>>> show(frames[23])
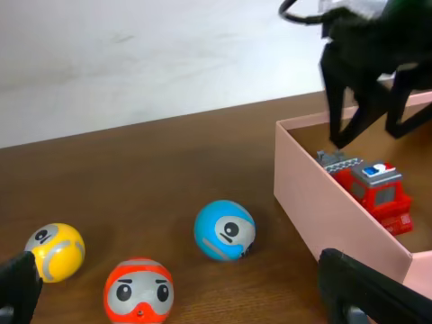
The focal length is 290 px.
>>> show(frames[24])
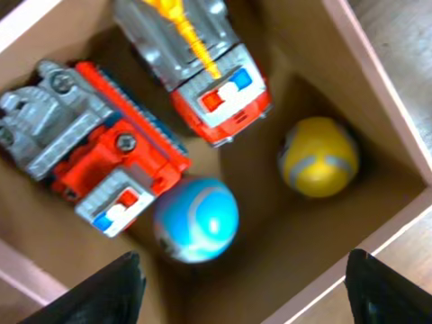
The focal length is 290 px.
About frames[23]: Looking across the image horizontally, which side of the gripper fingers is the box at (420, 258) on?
right

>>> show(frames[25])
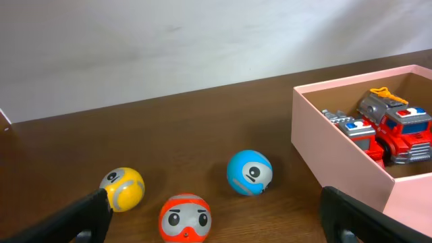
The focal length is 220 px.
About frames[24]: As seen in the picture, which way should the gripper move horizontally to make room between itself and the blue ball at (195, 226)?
right

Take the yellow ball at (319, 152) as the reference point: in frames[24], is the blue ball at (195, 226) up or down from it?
down

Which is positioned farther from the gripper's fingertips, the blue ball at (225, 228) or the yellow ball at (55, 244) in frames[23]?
yellow ball

